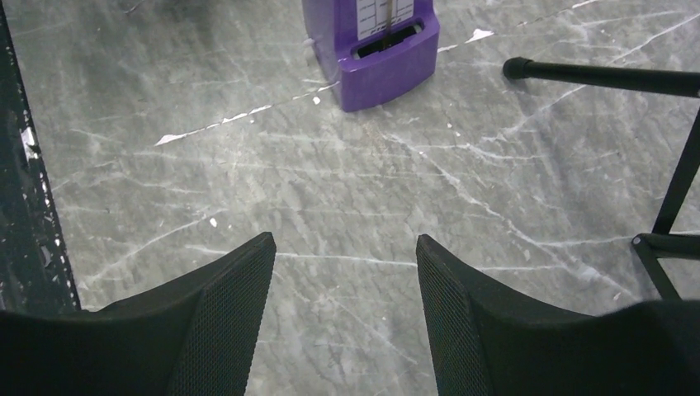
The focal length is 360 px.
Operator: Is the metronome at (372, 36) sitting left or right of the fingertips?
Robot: right
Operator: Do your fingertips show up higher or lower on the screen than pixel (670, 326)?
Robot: higher
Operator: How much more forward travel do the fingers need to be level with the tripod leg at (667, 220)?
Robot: 8.0 cm
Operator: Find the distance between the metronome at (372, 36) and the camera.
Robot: 25.6 cm
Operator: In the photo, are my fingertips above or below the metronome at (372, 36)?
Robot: below
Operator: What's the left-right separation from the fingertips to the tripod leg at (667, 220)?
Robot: right: 24.4 cm
